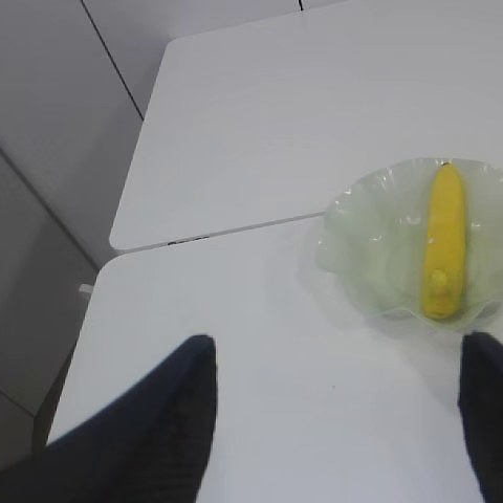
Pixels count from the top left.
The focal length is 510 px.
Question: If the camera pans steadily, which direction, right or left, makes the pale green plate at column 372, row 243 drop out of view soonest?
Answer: left

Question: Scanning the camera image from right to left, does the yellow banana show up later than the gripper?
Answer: no

